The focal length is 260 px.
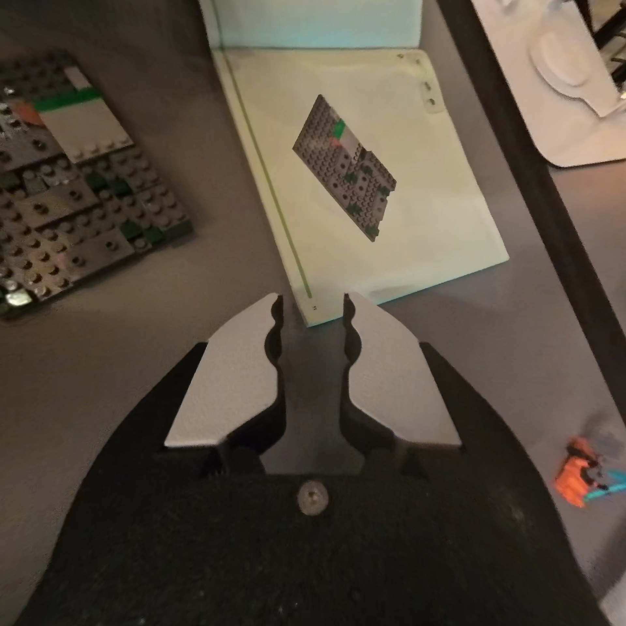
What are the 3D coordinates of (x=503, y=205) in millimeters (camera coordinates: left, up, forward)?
(-162, 91, 223)

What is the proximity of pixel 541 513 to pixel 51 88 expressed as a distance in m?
0.27

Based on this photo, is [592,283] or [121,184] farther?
[592,283]

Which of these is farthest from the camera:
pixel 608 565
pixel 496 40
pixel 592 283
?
pixel 496 40

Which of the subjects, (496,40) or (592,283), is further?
(496,40)

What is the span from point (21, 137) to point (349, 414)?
0.21 metres

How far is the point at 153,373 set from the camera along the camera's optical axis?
0.14 m

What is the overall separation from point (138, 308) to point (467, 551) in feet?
0.52

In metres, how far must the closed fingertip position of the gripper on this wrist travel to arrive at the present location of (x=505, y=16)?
0.38

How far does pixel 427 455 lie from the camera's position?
6.0 cm

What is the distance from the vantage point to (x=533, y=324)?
206 mm

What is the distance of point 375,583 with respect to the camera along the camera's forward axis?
40 millimetres

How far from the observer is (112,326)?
0.443 ft

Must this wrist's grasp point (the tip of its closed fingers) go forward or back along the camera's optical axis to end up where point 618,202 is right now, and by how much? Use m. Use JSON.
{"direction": "forward", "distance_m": 0.121}

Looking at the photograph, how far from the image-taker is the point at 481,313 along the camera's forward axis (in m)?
0.20

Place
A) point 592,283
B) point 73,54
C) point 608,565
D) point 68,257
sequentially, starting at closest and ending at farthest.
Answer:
point 68,257 → point 73,54 → point 608,565 → point 592,283

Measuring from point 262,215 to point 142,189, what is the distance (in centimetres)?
6.4

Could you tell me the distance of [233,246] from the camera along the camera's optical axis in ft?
0.52

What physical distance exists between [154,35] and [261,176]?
0.383ft

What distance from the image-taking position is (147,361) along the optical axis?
0.446 feet

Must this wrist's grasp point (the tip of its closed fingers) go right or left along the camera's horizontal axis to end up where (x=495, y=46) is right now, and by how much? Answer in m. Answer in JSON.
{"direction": "right", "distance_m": 0.178}

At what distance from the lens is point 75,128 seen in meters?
0.14

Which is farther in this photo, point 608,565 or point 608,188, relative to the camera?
point 608,188

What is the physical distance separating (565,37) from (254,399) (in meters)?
0.48

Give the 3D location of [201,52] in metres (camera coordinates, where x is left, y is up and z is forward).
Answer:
(0.075, 0.176, 0.178)

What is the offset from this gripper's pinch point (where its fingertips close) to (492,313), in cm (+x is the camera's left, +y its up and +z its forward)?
(-13.5, -0.9, 5.4)

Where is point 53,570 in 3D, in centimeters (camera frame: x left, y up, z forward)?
(4.4, -4.3, 4.4)
